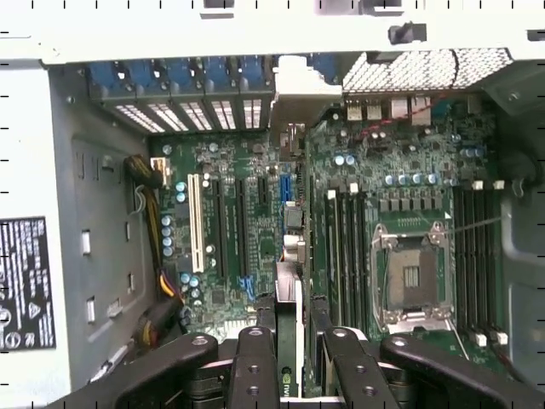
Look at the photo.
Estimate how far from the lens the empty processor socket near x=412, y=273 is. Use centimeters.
31.5

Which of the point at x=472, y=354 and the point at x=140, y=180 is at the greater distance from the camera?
point at x=472, y=354

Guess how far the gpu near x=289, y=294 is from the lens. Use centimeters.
14.1

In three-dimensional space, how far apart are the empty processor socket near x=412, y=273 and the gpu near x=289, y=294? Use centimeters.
21.6

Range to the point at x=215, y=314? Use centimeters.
30.7

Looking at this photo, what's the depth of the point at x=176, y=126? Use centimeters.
27.3

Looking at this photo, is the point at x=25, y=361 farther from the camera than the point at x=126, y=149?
No

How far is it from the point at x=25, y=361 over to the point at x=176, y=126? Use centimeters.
18.6

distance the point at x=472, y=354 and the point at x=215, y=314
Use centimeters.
25.1

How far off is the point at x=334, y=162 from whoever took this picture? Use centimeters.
31.0

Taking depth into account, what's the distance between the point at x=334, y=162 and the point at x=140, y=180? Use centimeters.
16.9

